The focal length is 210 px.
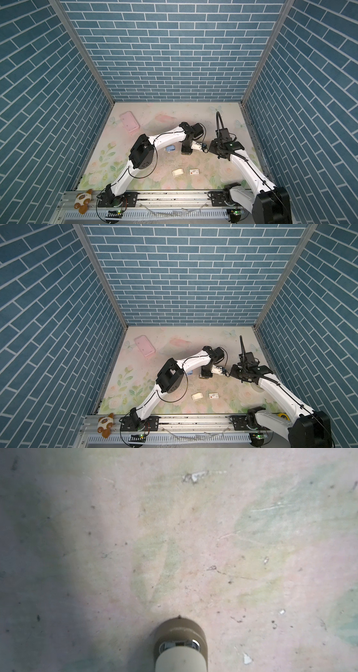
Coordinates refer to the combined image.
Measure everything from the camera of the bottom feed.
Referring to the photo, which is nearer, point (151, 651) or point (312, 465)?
point (312, 465)

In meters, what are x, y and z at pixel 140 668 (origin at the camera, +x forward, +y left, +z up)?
(0.107, 0.019, -0.051)

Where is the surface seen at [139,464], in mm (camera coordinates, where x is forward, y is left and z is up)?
(77, 14, 31)

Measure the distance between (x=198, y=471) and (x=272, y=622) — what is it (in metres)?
0.071

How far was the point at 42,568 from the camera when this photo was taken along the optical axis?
8.9cm

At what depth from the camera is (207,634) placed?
0.101 metres

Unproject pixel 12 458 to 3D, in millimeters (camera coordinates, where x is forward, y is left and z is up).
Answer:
(76, 57, 32)

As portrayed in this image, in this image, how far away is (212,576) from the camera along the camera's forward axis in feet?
0.300

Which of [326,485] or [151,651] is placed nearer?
[326,485]

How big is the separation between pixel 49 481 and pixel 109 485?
0.82 inches

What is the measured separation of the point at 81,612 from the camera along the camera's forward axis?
0.096 metres

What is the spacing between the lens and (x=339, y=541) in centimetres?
8.7

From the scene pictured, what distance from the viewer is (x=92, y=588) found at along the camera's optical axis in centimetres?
9.3

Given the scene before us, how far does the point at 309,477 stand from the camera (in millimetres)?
79

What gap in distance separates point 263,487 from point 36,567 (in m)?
0.094

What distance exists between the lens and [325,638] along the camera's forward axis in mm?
103

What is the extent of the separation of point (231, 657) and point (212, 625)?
0.069 ft

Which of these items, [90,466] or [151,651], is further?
[151,651]

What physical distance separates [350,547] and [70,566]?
4.55 inches

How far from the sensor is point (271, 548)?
8.8 cm

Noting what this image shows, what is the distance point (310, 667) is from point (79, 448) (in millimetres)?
139
